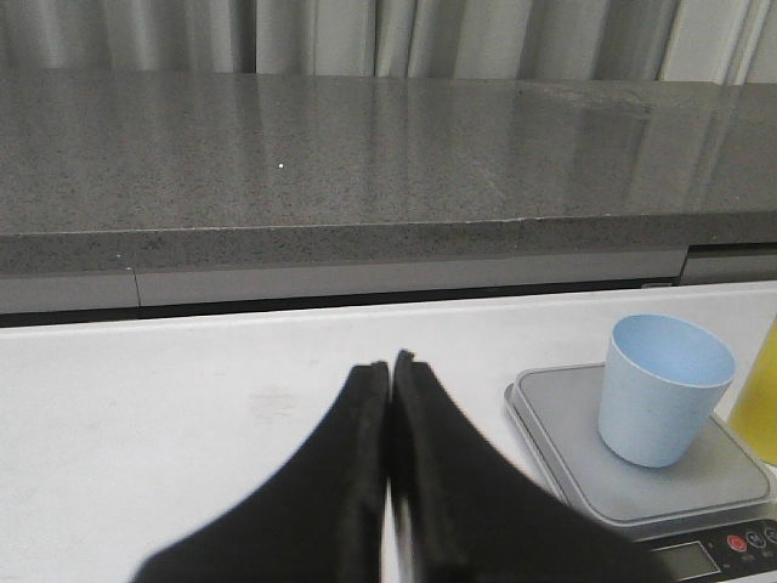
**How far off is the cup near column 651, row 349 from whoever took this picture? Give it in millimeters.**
407 mm

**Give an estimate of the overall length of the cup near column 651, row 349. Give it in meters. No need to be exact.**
0.10 m

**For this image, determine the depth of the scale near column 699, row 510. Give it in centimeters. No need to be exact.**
37 cm

